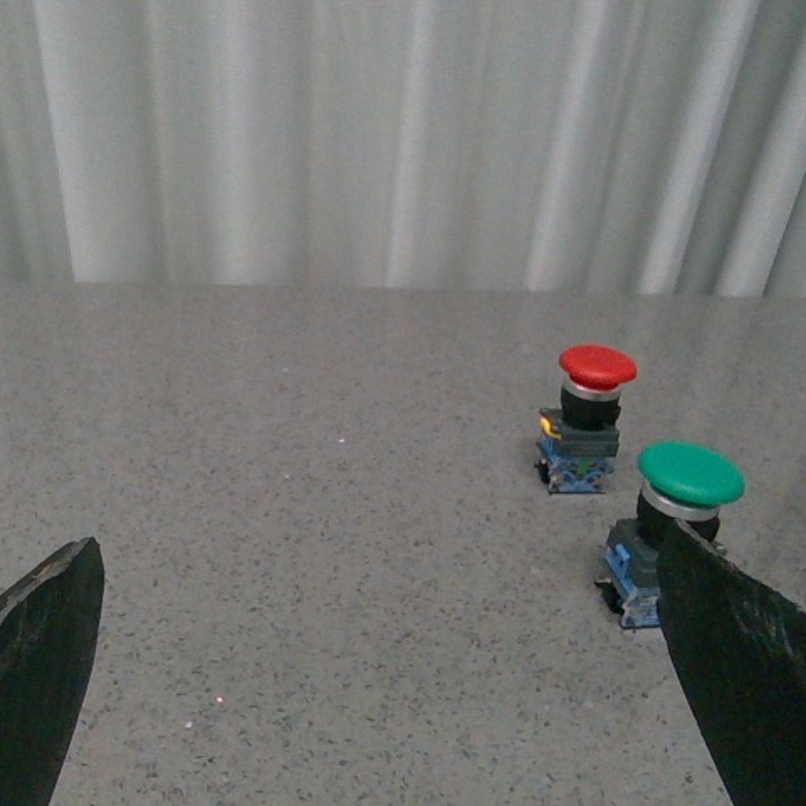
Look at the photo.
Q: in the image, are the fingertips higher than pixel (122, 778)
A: yes
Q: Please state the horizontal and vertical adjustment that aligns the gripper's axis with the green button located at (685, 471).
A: 14.1 cm right; 8.1 cm down
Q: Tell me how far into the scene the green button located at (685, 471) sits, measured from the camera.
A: 26.2 cm
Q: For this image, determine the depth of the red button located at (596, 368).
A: 33.8 cm
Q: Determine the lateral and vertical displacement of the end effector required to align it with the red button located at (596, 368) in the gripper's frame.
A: 13.8 cm right; 8.0 cm down
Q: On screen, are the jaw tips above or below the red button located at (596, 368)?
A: below
